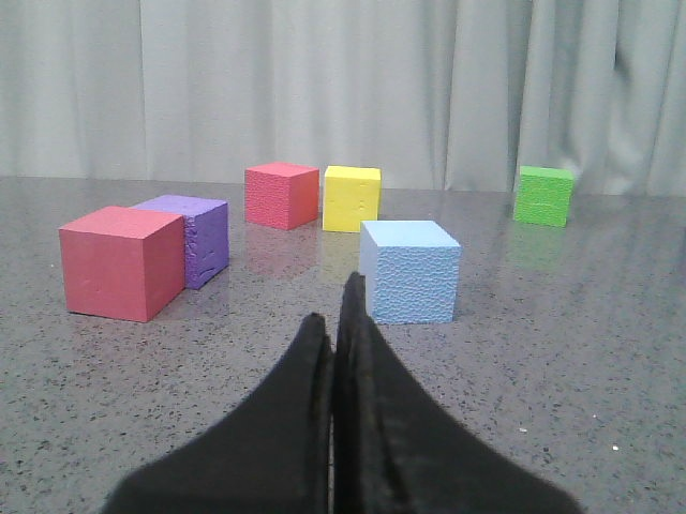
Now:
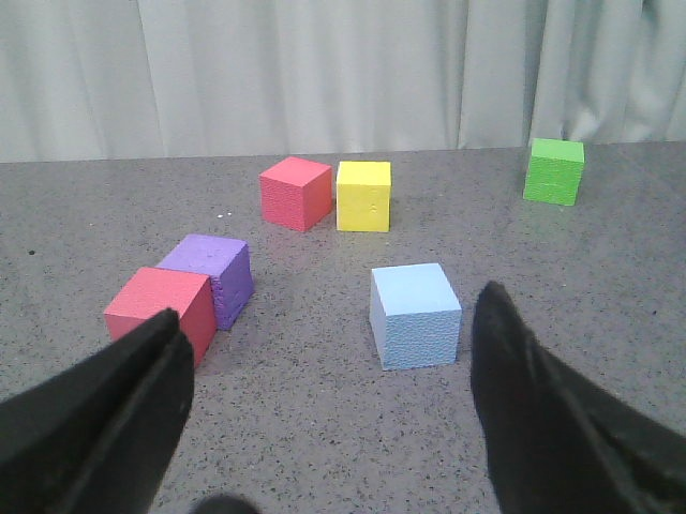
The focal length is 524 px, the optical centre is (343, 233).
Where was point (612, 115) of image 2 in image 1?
[593, 164]
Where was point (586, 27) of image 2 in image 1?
[564, 79]
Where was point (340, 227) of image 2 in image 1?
[326, 226]
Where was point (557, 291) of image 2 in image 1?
[558, 278]
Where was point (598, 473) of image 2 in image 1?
on the gripper
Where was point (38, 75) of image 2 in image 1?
[30, 87]
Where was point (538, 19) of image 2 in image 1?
[519, 67]
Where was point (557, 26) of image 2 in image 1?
[537, 73]
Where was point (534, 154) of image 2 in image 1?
[523, 173]
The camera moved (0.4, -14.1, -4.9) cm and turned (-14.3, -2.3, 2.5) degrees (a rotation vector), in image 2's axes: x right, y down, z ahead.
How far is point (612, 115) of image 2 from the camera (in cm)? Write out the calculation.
Same point in image 1: (593, 164)
Lens distortion: small
Without the rotation = (593, 164) rotated by (14.3, 2.3, -2.5) degrees = (632, 8)
Parallax in y = 8 − 115 = -107 px
Pixels from centre = 8 − 233 = -225 px
Depth = (focal length × move down − pixels from centre × move ahead) ÷ parallax = (524 × (-14.1) − (-225) × (-4.9)) ÷ (-107) = (-7388.4 − 1102.5) ÷ (-107) = -8490.9 ÷ (-107) = 79.4 cm
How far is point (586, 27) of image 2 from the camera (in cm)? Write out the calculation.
Same point in image 1: (564, 79)
Lens distortion: small
Without the rotation = (564, 79) rotated by (14.3, 2.3, -2.5) degrees = (607, -95)
Parallax in y = -95 − 27 = -122 px
Pixels from centre = -95 − 233 = -328 px
Depth = (focal length × move down − pixels from centre × move ahead) ÷ parallax = (524 × (-14.1) − (-328) × (-4.9)) ÷ (-122) = (-7388.4 − 1607.2) ÷ (-122) = -8995.6 ÷ (-122) = 73.7 cm
